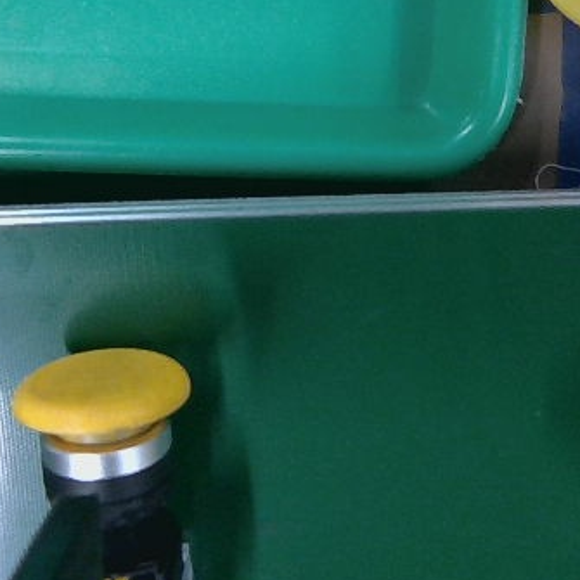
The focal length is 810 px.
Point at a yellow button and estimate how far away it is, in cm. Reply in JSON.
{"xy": [97, 397], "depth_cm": 17.3}
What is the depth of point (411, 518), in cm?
20.0
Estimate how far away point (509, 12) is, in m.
0.23
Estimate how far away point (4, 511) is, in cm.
19.8
